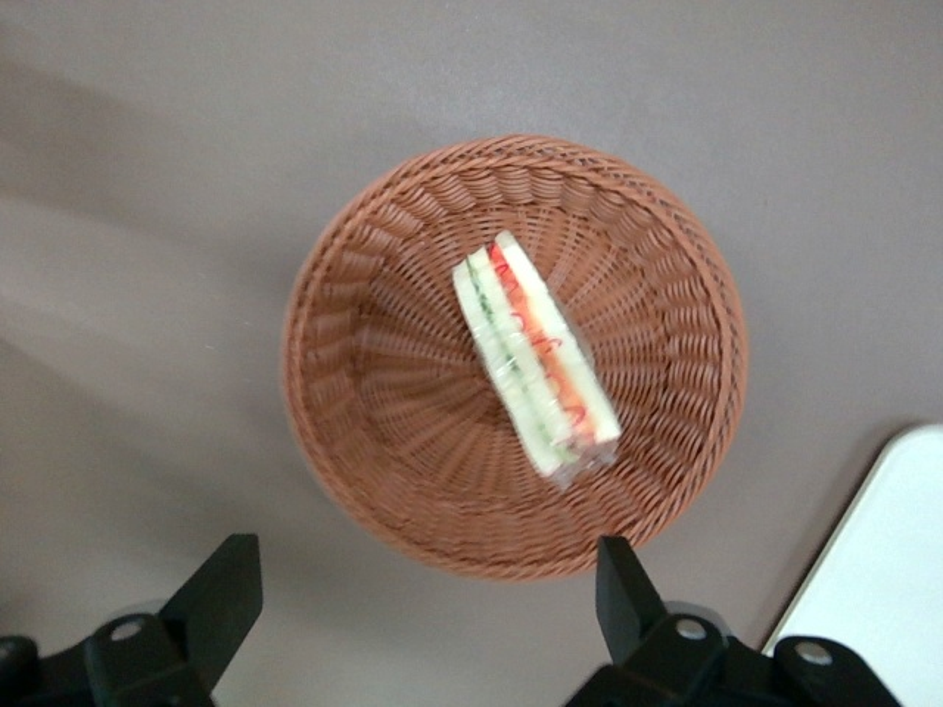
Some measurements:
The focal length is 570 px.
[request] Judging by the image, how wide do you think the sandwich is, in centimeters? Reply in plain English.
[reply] Probably around 5.2 cm.
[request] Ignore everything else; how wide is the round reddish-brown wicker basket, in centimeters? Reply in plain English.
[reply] I'd say 28.7 cm.
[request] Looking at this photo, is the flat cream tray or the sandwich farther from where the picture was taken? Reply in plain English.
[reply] The flat cream tray is further.
